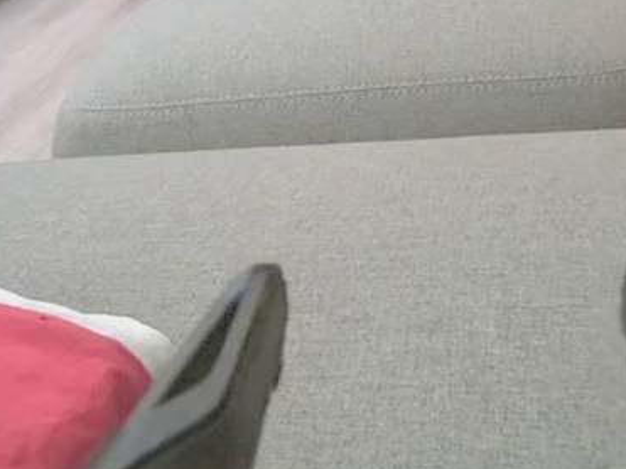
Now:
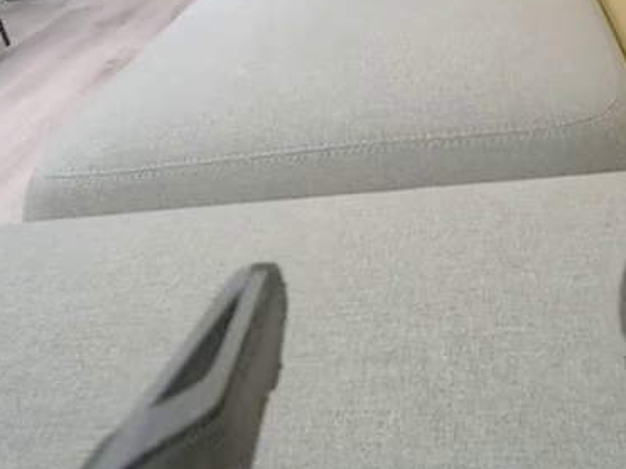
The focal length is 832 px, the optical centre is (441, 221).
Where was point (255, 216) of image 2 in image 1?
[290, 163]
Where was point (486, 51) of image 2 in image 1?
out of view
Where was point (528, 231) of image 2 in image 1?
[582, 192]
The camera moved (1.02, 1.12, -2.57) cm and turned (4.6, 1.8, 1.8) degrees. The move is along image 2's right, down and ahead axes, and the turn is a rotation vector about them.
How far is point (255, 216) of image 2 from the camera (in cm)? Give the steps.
Match in image 1: (290, 163)
Lens distortion: small
Corrected for the turn = (290, 163) rotated by (-4.6, -1.8, -1.8) degrees = (262, 235)
Shift in y = 235 - 216 = 19 px
Pixels from centre = 235 - 221 = 14 px
Depth = (focal length · move down - pixels from centre · move ahead) / shift = (832 · 1.12 - 14 · (-2.57)) / 19 = (931.84 - (-35.98)) / 19 = 967.82 / 19 = 50.9 cm
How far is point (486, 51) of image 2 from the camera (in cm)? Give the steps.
Match in image 1: out of view, so can't triangulate
Depth by eye ≈ 76.0 cm
